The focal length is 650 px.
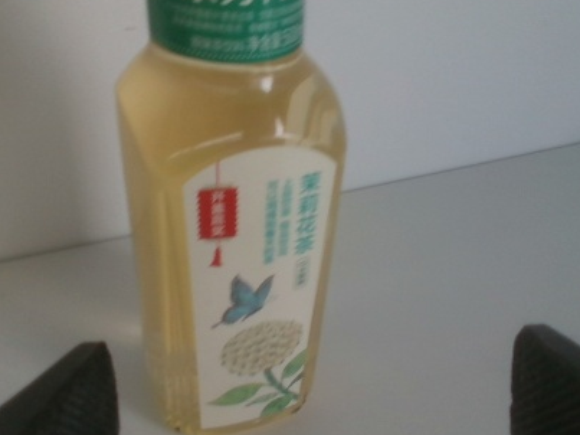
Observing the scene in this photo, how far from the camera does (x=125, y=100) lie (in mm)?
184

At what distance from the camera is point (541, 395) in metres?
0.104

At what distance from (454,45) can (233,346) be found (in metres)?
0.213

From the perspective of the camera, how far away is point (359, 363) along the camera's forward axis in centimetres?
28.6

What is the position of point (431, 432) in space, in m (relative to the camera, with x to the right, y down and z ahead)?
(0.056, 0.085, 0.259)

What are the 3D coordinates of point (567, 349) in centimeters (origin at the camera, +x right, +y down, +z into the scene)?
(4.4, 2.1, 10.4)

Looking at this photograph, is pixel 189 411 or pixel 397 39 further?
pixel 397 39

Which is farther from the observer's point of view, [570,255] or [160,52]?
[570,255]

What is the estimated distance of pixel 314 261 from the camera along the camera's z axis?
205mm

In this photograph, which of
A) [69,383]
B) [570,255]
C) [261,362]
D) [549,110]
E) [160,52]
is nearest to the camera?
[69,383]

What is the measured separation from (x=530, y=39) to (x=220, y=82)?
25.1 centimetres

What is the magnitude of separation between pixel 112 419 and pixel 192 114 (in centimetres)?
8.6

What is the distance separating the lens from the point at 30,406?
9.3 cm

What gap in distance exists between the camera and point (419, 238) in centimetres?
36.2

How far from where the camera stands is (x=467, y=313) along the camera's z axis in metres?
0.317

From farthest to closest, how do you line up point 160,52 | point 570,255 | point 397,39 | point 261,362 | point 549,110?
point 549,110 → point 570,255 → point 397,39 → point 261,362 → point 160,52

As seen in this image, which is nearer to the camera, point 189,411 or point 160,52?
point 160,52

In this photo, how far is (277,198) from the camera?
0.593 ft

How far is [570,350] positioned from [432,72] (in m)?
0.266

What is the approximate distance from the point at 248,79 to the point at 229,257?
51 millimetres

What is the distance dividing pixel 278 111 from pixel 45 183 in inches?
6.34

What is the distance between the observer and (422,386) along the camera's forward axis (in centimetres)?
27.8

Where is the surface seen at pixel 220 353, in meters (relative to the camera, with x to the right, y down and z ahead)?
(-0.023, 0.045, 0.217)
